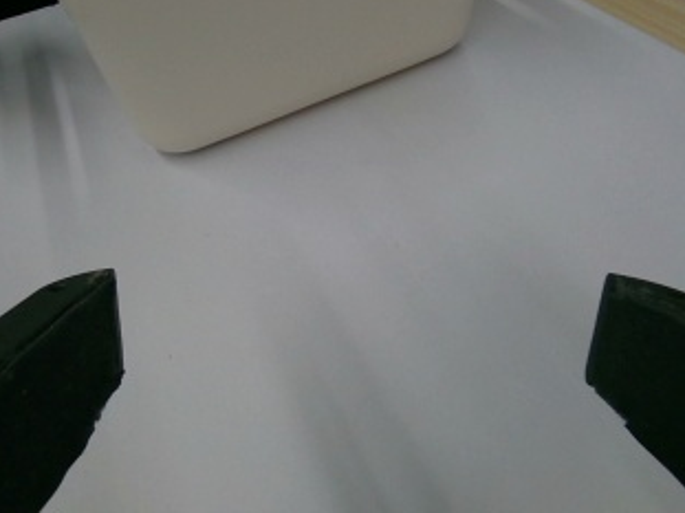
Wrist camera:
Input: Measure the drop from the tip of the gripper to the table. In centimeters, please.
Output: Roughly 10.8 centimeters.
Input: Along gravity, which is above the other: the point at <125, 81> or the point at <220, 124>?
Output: The point at <125, 81>.
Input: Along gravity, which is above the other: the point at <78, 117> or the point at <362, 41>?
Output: The point at <362, 41>.
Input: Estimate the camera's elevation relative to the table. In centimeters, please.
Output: Roughly 20.4 centimeters.
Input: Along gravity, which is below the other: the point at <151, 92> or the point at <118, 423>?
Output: The point at <118, 423>.
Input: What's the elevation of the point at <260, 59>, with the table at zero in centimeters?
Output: Roughly 5.3 centimeters.
